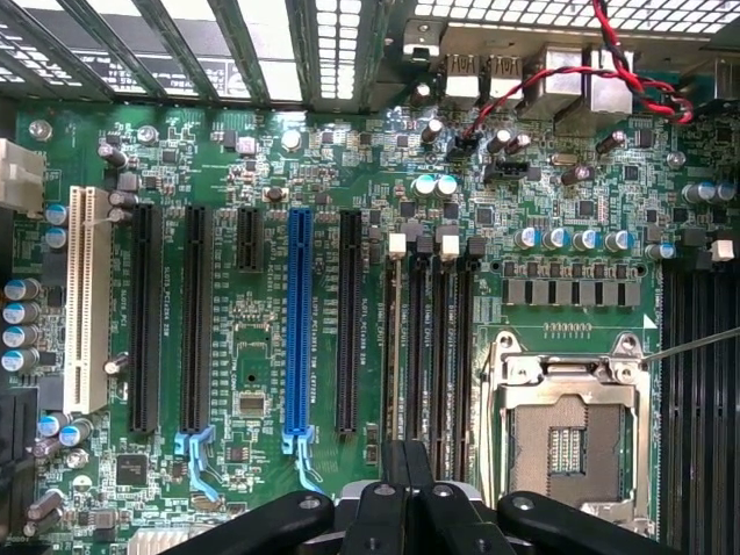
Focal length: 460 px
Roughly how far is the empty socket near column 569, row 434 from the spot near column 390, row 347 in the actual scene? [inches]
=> Estimated: 3.5 inches.
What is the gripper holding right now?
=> Nothing that can be seen
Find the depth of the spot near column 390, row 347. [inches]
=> Estimated at 7.6 inches.
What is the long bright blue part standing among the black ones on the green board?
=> It is an expansion card slot on the motherboard.
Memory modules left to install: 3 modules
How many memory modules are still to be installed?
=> 3 modules
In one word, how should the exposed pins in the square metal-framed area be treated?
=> Gently
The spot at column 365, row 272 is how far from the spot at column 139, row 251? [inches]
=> Approximately 3.6 inches.
